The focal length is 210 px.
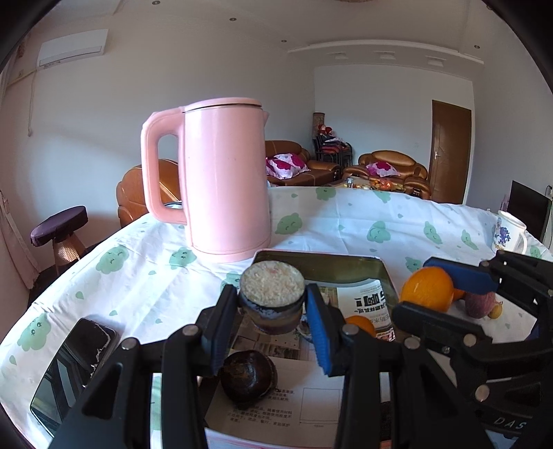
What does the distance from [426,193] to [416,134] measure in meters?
1.395

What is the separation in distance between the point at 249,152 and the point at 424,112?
14.644ft

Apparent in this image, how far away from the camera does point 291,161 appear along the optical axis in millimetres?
2910

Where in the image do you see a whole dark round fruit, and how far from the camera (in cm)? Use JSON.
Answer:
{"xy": [248, 375], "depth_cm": 12.2}

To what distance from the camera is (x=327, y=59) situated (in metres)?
3.122

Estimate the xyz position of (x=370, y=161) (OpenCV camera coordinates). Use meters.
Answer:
(1.853, -1.387, 3.431)

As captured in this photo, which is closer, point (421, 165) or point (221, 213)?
point (221, 213)

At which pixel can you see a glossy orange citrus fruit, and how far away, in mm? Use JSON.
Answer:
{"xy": [427, 288], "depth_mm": 91}

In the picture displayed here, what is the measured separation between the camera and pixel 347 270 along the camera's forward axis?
0.776 feet

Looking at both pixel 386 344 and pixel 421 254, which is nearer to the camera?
pixel 386 344

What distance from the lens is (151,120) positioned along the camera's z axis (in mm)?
211

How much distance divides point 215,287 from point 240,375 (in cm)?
14.1

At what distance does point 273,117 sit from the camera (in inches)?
127.13

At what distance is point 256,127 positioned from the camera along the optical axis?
0.255 m

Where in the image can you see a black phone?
[74,363]

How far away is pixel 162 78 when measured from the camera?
5.444 feet

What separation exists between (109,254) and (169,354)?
293 millimetres

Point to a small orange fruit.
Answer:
(359, 324)

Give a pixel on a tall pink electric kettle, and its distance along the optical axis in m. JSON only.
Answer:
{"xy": [225, 176], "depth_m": 0.259}

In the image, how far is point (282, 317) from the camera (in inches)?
4.16

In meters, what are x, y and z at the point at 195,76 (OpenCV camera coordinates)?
(-0.940, -1.987, 1.953)

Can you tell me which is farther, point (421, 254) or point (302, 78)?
point (302, 78)

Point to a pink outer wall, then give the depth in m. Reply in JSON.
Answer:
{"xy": [332, 261], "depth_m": 0.234}
